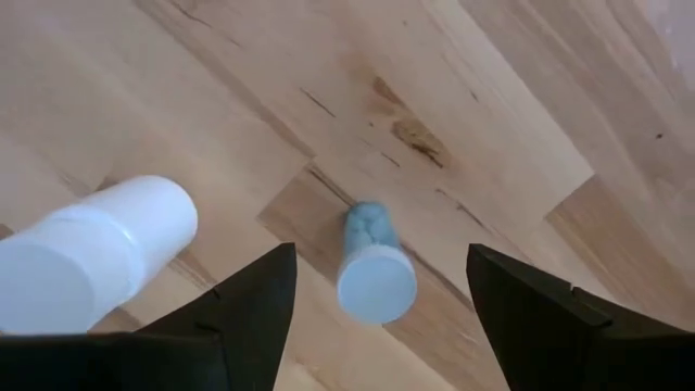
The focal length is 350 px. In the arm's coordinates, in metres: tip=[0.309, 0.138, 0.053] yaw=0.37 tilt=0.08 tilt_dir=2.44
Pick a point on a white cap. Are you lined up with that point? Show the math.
White cap: pixel (374, 270)
Going straight down, the gripper lands at: (385, 251)
Error right in the picture: about -0.003 m
Error up in the picture: about -0.006 m
Picture right, in the arm's axes = (cos(yaw), sin(yaw)) = (cos(0.37), sin(0.37)) = (0.932, 0.362)
Picture up, in the arm's axes = (-sin(yaw), cos(yaw)) = (-0.362, 0.932)
Move = error right * picture right + error up * picture up = -0.003 * (0.932, 0.362) + (-0.006) * (-0.362, 0.932) = (-0.001, -0.007) m
Target = tip + move = (0.309, 0.138) + (-0.001, -0.007) = (0.308, 0.131) m
Distance to move = sqrt((-0.001)^2 + (-0.007)^2) = 0.007 m
Lined up (within 0.02 m)? 0.007 < 0.02, so yes
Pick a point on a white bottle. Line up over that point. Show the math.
White bottle: pixel (92, 255)
Going straight down, the gripper lands at: (385, 251)
Error right in the picture: about -0.090 m
Error up in the picture: about 0.001 m
Picture right, in the arm's axes = (cos(yaw), sin(yaw)) = (cos(0.37), sin(0.37)) = (0.932, 0.362)
Picture up, in the arm's axes = (-sin(yaw), cos(yaw)) = (-0.362, 0.932)
Move = error right * picture right + error up * picture up = -0.090 * (0.932, 0.362) + 0.001 * (-0.362, 0.932) = (-0.084, -0.032) m
Target = tip + move = (0.309, 0.138) + (-0.084, -0.032) = (0.225, 0.106) m
Distance to move = sqrt((-0.084)^2 + (-0.032)^2) = 0.090 m
Lined up to begin with (within 0.02 m)? 0.090 >= 0.02, so no
